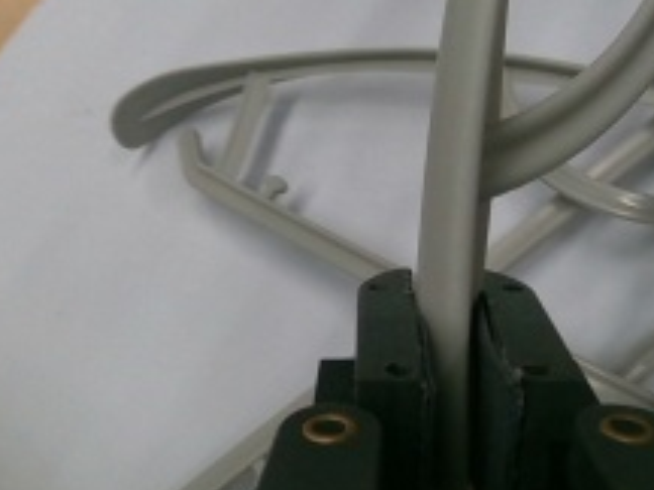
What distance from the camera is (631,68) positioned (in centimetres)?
9.3

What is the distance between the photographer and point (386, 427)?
75 millimetres

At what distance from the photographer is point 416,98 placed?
0.886 ft

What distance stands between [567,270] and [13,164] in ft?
0.917

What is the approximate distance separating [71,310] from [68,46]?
16.4 centimetres

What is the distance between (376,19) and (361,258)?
0.413 ft

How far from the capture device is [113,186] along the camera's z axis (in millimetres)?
315

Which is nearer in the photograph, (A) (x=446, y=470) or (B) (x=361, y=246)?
(A) (x=446, y=470)

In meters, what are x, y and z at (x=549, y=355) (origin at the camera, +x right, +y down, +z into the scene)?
(0.028, 0.014, 0.079)

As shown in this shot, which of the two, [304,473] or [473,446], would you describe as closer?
[304,473]

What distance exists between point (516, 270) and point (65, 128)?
24.3cm

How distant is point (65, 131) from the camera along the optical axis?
1.133 feet

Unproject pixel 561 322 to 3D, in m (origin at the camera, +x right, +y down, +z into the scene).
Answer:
(0.077, 0.025, 0.208)

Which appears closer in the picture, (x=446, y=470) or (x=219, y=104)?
(x=446, y=470)

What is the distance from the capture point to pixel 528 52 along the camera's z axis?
0.850 feet

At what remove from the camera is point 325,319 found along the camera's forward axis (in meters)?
0.241

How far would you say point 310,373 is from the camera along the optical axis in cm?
23.3
